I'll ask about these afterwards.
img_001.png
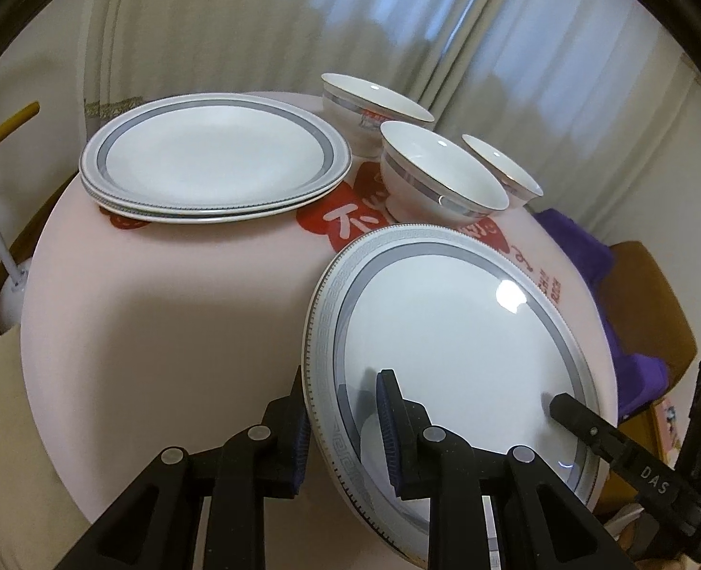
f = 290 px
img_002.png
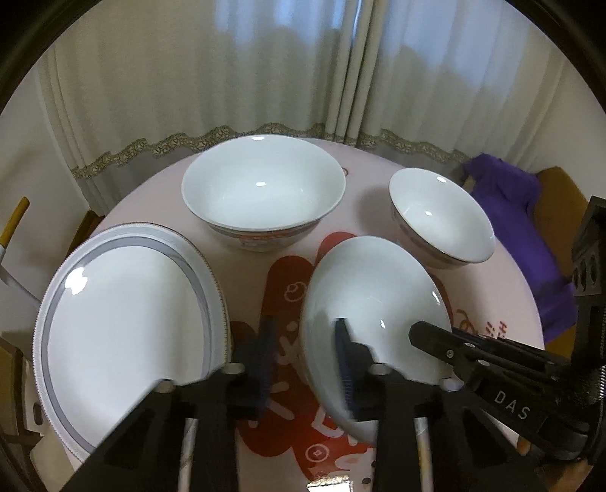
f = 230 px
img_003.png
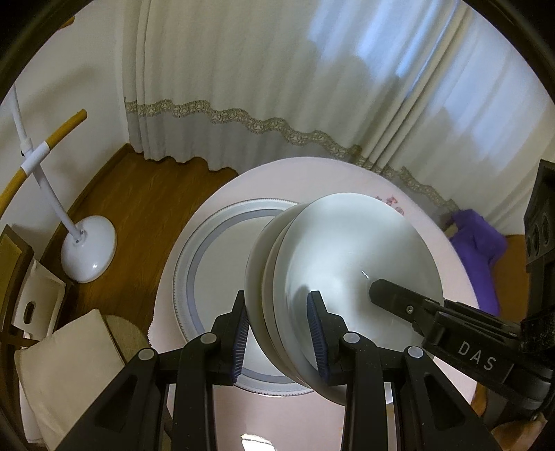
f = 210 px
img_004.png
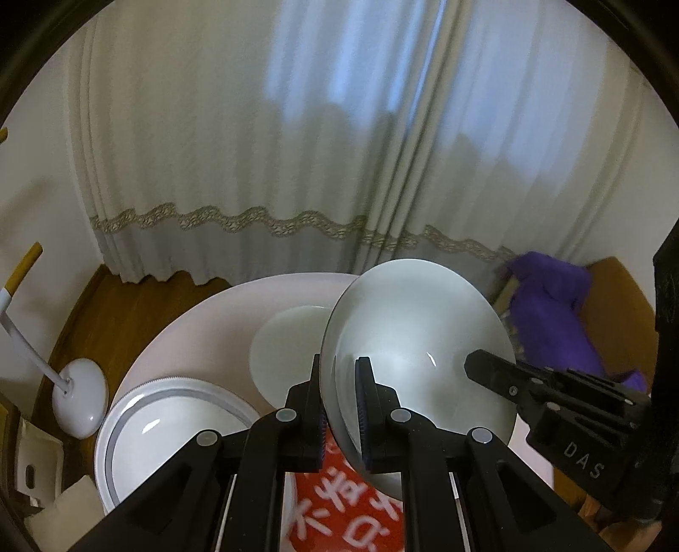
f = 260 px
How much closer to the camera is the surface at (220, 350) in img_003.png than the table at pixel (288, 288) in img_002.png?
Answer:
14.9 centimeters
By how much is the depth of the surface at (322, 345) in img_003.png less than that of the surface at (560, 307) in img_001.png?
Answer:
19.3 centimeters
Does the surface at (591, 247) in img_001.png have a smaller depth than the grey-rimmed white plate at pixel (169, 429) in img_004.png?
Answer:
No
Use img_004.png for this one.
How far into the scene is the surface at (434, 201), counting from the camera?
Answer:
Roughly 91.5 centimeters
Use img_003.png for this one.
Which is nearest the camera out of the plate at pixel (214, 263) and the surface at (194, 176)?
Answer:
The plate at pixel (214, 263)
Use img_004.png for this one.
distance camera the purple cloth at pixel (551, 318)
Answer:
Roughly 98.3 centimeters
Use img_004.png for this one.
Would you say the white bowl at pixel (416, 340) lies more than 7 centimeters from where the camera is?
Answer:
Yes
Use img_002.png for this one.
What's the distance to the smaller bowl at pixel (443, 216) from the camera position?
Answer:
Roughly 30.1 centimeters
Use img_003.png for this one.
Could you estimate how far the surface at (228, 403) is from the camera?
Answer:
Roughly 20.9 centimeters
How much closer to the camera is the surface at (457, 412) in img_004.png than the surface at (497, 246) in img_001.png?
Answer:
14.7 centimeters
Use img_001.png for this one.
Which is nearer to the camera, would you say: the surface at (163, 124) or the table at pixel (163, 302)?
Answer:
The table at pixel (163, 302)
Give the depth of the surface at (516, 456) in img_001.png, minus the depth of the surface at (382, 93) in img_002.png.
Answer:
-59.7 centimeters
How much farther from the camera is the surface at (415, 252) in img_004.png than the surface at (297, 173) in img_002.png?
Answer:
79.6 centimeters
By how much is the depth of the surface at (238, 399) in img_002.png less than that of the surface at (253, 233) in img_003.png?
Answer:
25.7 centimeters
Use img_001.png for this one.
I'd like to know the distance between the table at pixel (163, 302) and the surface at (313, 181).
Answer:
Roughly 13.1 centimeters
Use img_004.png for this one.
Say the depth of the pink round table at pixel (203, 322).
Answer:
Roughly 33.3 centimeters
